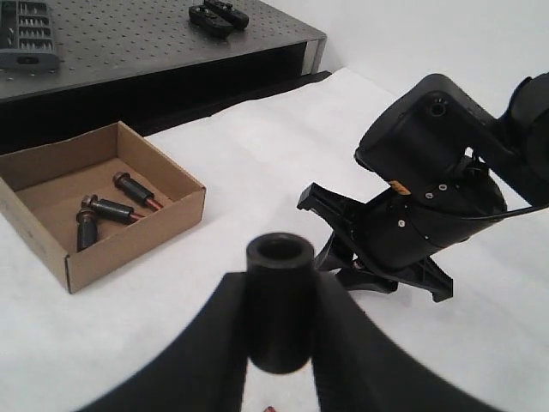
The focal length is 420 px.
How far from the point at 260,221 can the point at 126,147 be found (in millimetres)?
180

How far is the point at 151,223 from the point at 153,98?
0.950 ft

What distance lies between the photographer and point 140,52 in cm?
63.4

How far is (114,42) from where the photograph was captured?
64.0 cm

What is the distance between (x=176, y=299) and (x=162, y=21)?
539 millimetres

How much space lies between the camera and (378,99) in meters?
0.812

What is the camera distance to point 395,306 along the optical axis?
1.417ft

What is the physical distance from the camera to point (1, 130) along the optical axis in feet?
1.597

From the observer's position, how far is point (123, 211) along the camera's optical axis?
0.433m

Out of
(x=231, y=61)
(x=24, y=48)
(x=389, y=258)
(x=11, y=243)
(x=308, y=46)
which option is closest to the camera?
(x=389, y=258)

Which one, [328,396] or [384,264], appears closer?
[328,396]

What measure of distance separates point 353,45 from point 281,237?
81.9 cm

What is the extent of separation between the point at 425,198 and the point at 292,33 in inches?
25.92

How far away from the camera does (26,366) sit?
1.042ft

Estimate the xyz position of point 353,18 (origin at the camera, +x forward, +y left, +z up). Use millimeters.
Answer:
(837, -155, 332)

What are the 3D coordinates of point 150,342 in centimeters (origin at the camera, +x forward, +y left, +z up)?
(35.2, 10.3, -12.8)

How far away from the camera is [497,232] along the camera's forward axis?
1.859 feet

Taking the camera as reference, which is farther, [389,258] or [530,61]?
[530,61]

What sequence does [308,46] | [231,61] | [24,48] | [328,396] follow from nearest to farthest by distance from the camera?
[328,396]
[24,48]
[231,61]
[308,46]

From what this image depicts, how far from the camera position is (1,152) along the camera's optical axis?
49.6cm

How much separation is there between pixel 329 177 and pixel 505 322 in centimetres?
26.6

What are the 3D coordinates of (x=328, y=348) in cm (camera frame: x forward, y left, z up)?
(9.0, -1.1, -3.4)
